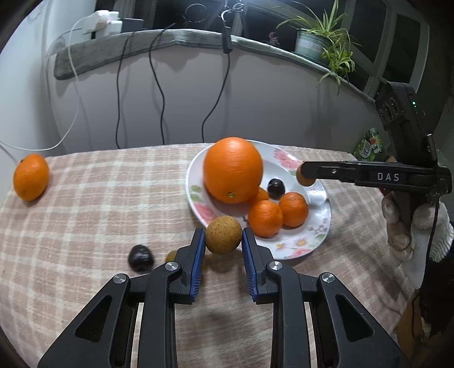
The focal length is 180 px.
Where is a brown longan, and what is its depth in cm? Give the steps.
Position in the image: (223, 235)
Opposite edges: (223, 215), (223, 254)
Span in the image = 254 − 215 = 39 px
True span ≈ 2.7 cm
Depth = focal length × true span ÷ span in the image = 180 × 2.7 ÷ 39 = 12.5 cm
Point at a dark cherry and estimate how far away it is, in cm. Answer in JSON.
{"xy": [275, 188], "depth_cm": 21.0}
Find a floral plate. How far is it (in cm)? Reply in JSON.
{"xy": [318, 234], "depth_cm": 16.3}
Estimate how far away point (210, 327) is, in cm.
11.2
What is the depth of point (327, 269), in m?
0.165
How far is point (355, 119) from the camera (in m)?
0.537
